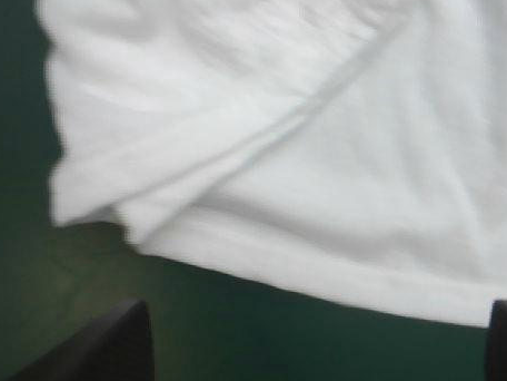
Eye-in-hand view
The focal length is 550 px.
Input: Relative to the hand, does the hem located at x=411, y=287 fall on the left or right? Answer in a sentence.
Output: The side of the gripper that the hem located at x=411, y=287 is on is the right.
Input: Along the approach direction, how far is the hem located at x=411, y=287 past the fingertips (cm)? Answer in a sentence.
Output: Measured along the approach axis, the fingertips are short of the hem located at x=411, y=287 by 11.0 cm.
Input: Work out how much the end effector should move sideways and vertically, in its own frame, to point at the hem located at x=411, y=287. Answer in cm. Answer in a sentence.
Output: In the gripper's own frame, pointing the fingers straight at the hem located at x=411, y=287 calls for a shift of 4.0 cm right and 5.2 cm down.
